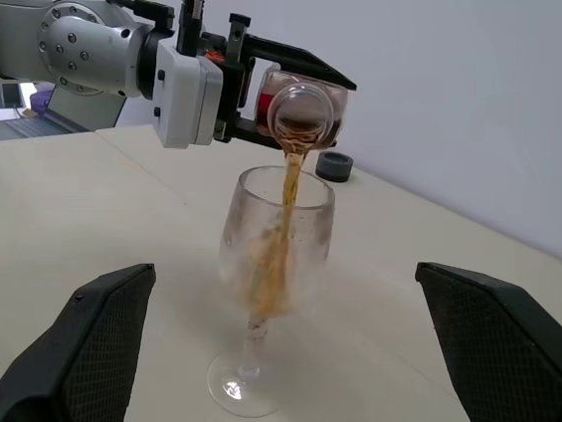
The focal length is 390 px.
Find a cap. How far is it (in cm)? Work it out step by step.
Position in the image: (334, 166)
Edge pixels: (318, 163), (351, 170)
Size in pixels = sqrt((351 - 318)^2 + (170 - 163)^2) = 34 px
Real size: about 5.8 cm
Distance = focal length * real size / size in pixels = 390 * 5.8 / 34 = 66.5 cm
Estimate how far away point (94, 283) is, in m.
0.082
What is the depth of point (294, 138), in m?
0.241
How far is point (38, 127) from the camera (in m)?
1.001
